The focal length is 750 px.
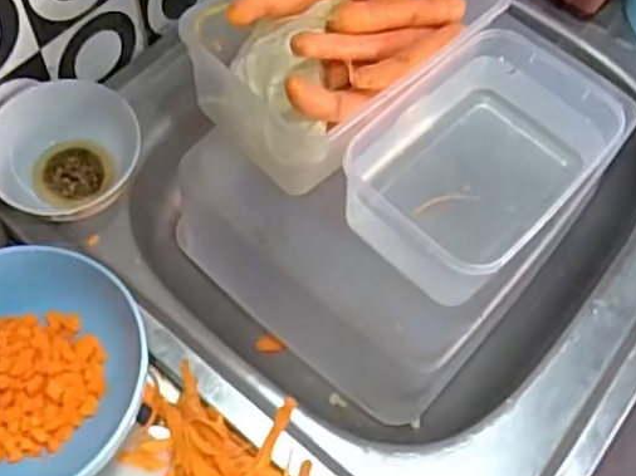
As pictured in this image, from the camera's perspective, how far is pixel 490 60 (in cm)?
60.1

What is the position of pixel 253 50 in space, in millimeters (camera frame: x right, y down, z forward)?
(-50, -145, 575)

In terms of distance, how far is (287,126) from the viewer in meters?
0.54

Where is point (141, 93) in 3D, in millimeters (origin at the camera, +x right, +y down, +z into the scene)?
(-154, -126, 647)

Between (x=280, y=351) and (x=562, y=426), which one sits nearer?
(x=562, y=426)

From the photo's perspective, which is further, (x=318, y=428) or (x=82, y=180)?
(x=82, y=180)

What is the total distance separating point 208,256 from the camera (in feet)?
2.16

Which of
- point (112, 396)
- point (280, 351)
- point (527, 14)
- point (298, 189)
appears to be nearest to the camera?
point (112, 396)

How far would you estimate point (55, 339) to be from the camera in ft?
1.76

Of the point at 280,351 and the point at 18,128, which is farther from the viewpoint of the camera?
the point at 280,351

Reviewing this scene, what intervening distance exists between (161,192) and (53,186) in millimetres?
103

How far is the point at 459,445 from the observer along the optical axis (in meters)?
0.56

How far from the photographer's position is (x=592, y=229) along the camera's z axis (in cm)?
71.4

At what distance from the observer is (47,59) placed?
0.59m

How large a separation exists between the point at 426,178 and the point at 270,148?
12.7cm

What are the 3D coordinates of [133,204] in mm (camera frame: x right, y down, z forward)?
(-154, -29, 626)

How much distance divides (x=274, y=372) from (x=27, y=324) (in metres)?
0.22

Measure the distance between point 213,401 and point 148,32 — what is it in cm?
33.5

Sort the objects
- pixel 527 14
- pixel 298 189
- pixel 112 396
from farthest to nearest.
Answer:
pixel 527 14, pixel 298 189, pixel 112 396

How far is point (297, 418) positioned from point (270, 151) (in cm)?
19.8

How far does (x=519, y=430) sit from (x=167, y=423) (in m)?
0.26

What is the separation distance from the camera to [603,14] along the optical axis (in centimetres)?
75.0

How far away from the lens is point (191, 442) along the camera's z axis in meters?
0.53
